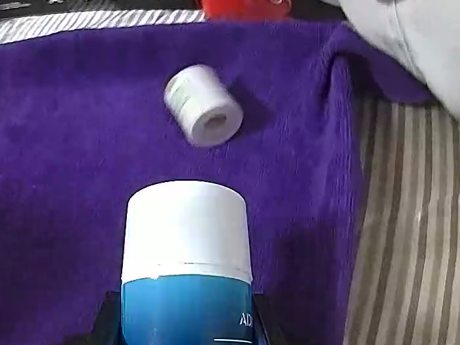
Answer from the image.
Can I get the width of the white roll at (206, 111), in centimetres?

Approximately 2.8 centimetres.

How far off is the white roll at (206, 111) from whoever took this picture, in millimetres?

Approximately 181 millimetres.

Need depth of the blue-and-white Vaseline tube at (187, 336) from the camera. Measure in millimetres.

Approximately 91 millimetres.

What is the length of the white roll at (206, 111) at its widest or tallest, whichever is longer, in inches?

Approximately 1.6 inches.

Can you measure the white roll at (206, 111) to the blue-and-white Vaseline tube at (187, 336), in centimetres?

Approximately 11.6 centimetres.

